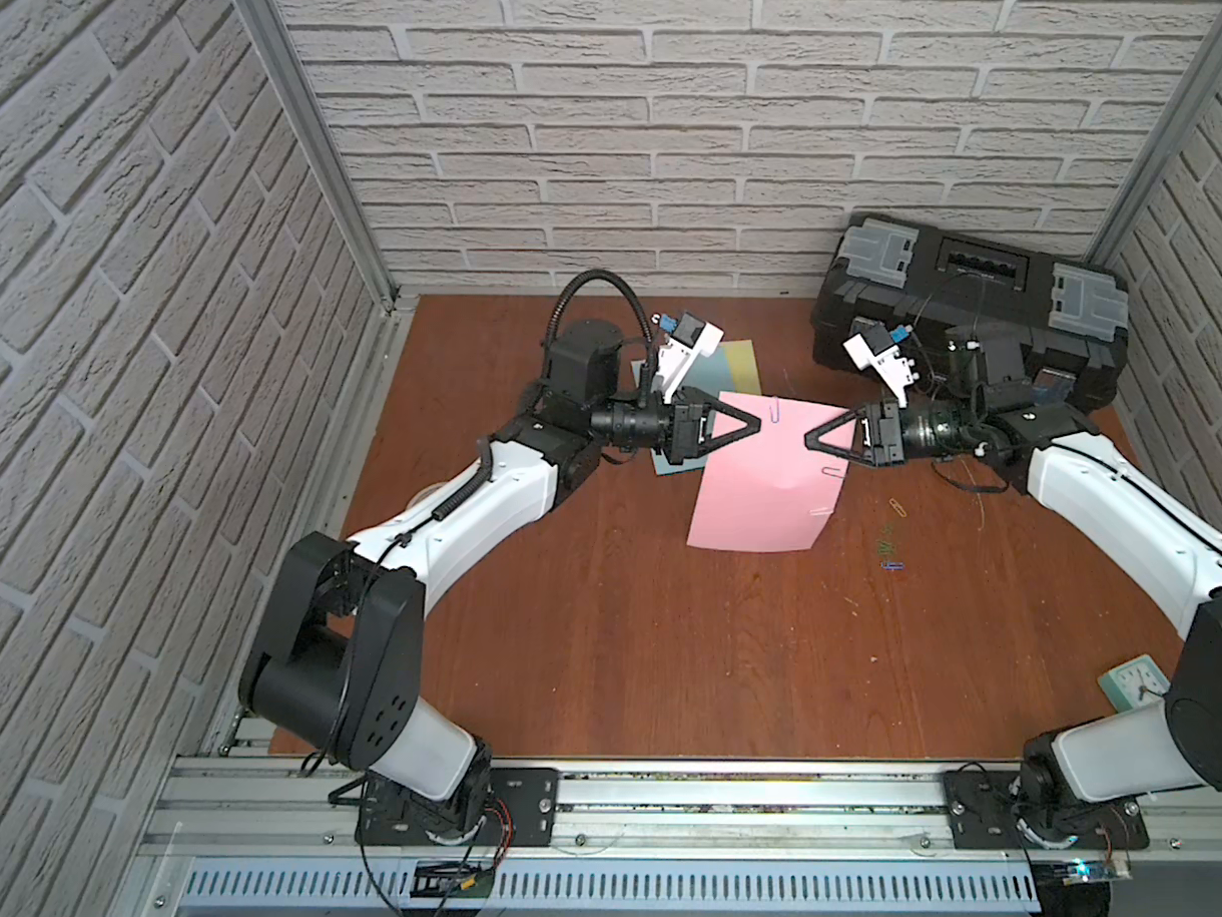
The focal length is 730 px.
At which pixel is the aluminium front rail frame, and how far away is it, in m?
(872, 812), 0.768 m
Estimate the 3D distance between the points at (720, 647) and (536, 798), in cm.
25.1
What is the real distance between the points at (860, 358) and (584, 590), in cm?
45.0
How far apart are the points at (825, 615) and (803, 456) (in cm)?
24.8
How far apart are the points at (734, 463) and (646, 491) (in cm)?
25.8
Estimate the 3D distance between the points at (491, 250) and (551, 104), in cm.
29.7
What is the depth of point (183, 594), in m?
0.784
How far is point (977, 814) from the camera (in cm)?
74.9
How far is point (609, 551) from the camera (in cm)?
93.8
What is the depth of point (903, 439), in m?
0.719
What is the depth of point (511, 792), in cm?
76.0
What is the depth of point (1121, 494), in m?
0.540
